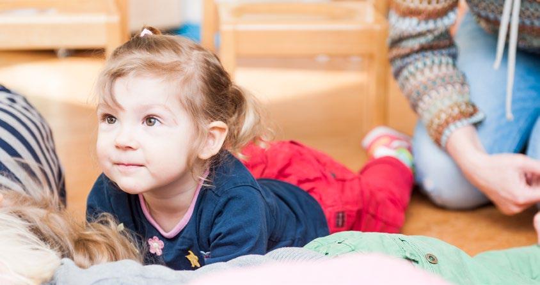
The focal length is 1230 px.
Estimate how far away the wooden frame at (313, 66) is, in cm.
198.5
